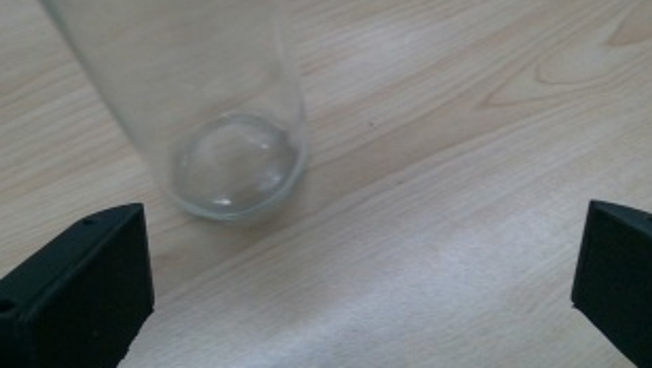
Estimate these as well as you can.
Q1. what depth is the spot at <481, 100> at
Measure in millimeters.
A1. 198 mm

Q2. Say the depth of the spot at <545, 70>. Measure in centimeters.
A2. 20.6 cm

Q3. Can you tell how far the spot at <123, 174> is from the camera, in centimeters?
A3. 18.6 cm

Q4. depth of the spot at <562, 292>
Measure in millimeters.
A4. 151 mm

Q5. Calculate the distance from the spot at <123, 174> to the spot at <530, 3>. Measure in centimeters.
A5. 20.8 cm

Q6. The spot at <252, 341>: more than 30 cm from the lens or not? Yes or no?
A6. No

